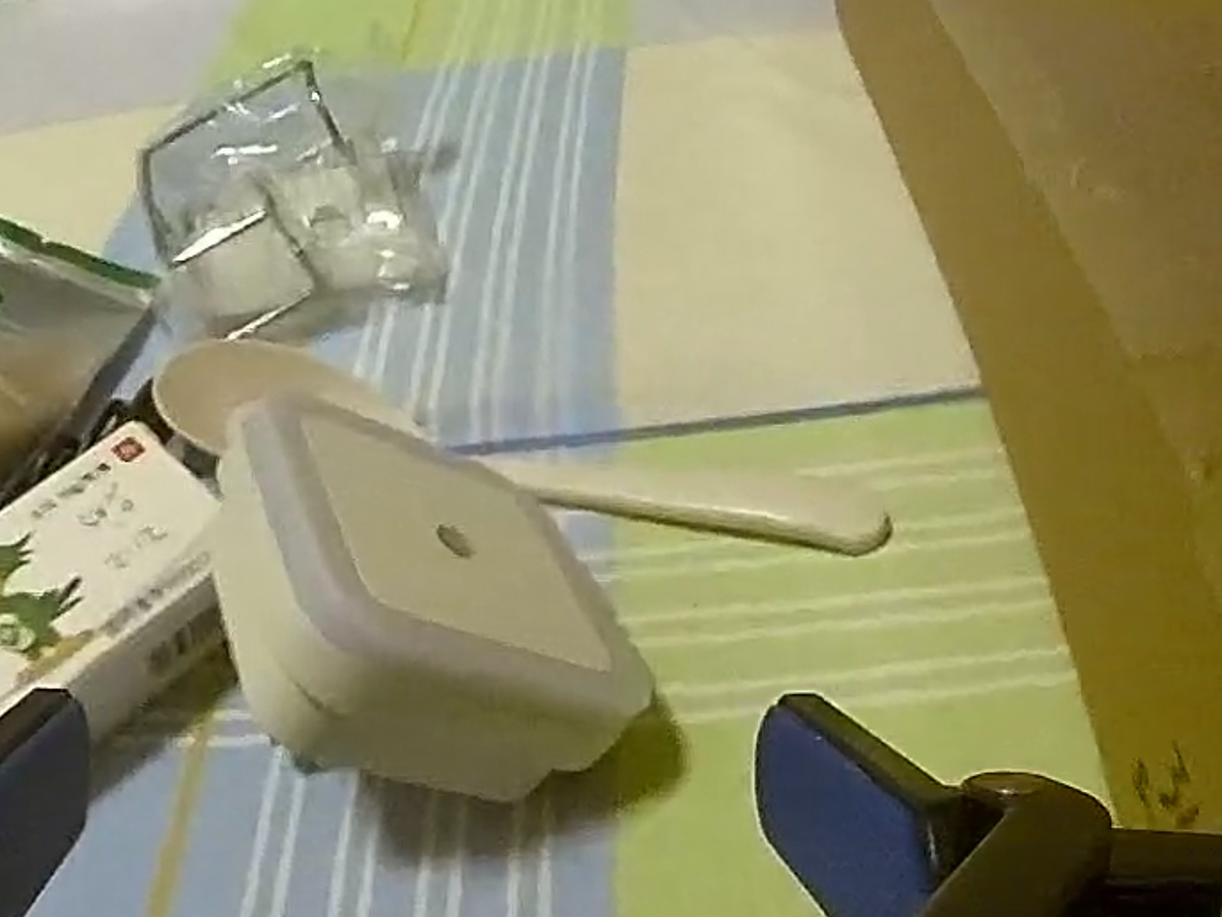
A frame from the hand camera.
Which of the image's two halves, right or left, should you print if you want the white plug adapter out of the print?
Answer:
Right
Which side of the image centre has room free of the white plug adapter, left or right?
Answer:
Right
